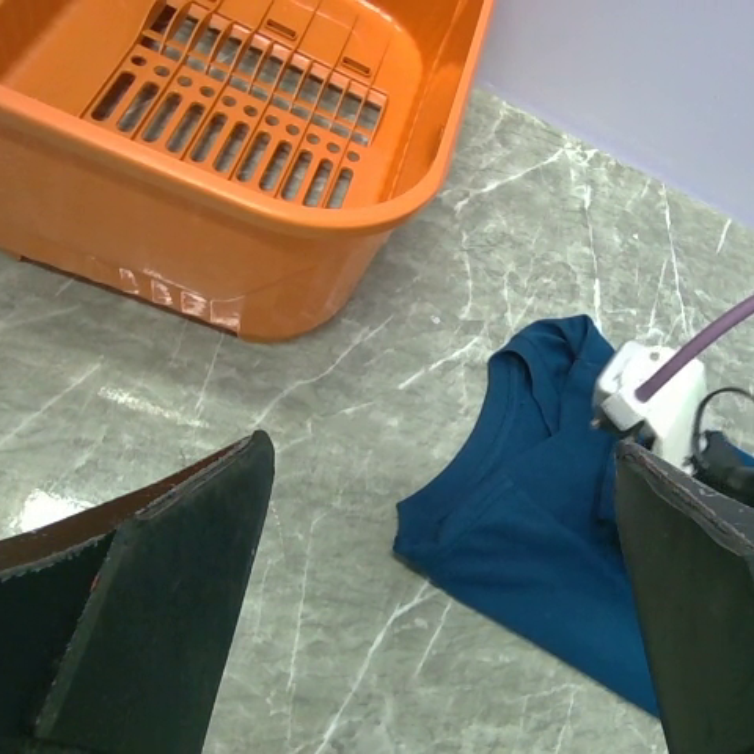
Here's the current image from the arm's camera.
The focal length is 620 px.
Is the blue cloth at (511, 530) farther from the right or left edge of the photo? Return JSON. Answer: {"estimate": "left"}
Suppose the robot wants the blue cloth at (511, 530) dead centre in its view. Should it rotate the camera left or right? Return JSON. Answer: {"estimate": "right"}
